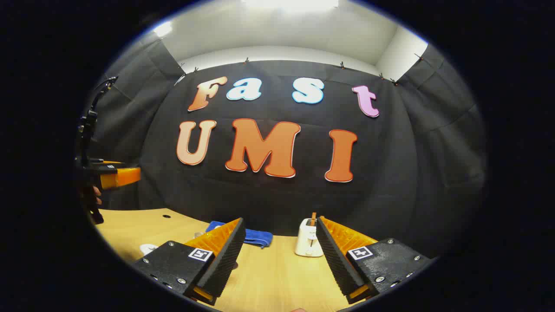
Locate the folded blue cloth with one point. (x=249, y=237)
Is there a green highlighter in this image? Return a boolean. false
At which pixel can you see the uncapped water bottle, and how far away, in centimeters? no uncapped water bottle in view
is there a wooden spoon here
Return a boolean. false
